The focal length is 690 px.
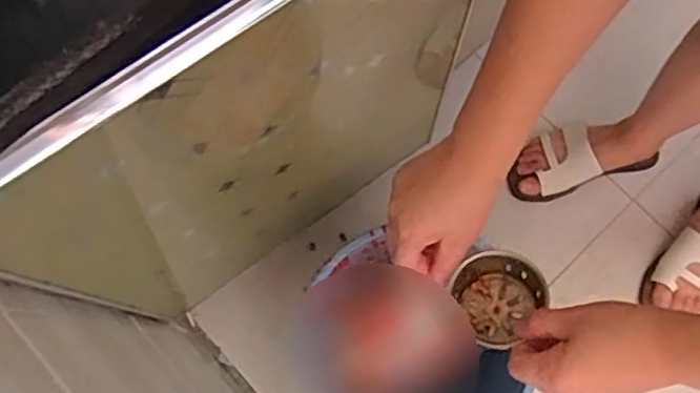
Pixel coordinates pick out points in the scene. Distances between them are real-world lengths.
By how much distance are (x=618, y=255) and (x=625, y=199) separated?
8.8cm

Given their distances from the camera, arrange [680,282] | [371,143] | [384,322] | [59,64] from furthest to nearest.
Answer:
1. [371,143]
2. [680,282]
3. [384,322]
4. [59,64]

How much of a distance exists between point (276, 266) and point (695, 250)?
0.604 meters

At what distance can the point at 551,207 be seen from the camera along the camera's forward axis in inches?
41.68

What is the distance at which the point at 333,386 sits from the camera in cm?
85.8

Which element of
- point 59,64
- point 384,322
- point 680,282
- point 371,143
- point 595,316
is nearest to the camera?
point 59,64

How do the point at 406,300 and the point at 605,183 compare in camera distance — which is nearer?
the point at 406,300

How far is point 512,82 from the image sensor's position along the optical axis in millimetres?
445

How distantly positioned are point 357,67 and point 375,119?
8.8cm

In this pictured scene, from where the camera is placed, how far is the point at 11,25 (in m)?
0.433

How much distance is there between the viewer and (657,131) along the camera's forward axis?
922 millimetres

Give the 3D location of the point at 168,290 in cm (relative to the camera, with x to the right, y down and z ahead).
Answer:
(-20.9, 10.8, 79.8)

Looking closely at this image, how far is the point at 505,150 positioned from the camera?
471mm

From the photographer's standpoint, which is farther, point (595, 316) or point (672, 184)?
point (672, 184)

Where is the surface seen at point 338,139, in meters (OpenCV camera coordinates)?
(-0.017, -0.090, 1.093)

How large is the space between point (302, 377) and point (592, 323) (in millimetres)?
500

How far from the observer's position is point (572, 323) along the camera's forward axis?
0.464 metres

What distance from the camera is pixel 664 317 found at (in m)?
0.417

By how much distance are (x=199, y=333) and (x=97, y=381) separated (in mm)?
485

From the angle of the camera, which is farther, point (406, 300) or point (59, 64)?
point (406, 300)

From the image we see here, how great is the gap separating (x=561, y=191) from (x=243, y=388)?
0.551 metres

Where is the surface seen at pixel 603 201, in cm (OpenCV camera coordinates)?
(38.5, 0.7, 105.2)

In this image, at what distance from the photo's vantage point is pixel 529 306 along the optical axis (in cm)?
55.2
